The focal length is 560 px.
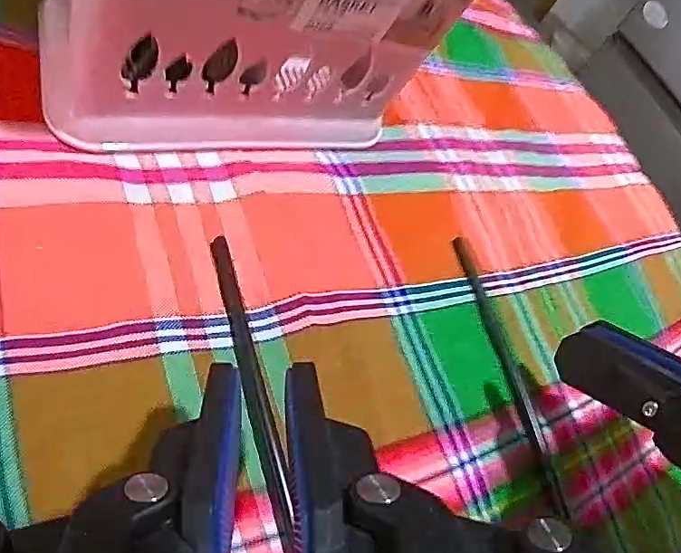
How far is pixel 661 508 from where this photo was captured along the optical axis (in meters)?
0.214

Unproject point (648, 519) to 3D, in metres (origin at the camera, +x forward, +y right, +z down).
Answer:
(0.207, 0.142, 0.110)

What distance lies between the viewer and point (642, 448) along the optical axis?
22.6 centimetres

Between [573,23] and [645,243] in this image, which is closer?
[645,243]

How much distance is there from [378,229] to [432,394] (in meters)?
0.068

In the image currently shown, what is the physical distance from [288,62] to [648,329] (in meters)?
0.230

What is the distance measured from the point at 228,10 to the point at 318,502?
0.139m

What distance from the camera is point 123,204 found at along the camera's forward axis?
0.552ft

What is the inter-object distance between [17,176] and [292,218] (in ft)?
0.317

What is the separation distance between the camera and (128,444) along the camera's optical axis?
0.134 m

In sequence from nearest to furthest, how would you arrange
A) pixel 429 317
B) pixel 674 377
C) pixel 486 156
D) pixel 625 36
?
pixel 674 377
pixel 429 317
pixel 486 156
pixel 625 36

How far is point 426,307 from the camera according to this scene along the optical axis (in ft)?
0.682

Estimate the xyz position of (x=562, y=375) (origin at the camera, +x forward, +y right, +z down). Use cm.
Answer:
(17.6, 7.6, 3.4)

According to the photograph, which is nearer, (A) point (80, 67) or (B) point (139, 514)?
(B) point (139, 514)

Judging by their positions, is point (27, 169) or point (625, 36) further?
point (625, 36)

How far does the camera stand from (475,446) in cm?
18.7

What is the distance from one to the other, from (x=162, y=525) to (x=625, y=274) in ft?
0.920

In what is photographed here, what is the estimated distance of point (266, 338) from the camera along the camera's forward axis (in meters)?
0.170

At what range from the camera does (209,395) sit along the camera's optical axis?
108mm

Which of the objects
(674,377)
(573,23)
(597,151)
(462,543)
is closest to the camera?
(462,543)

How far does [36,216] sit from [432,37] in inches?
6.15

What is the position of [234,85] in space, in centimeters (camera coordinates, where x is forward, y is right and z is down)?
(18.4, -3.6, -6.7)

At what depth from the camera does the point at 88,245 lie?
0.155m
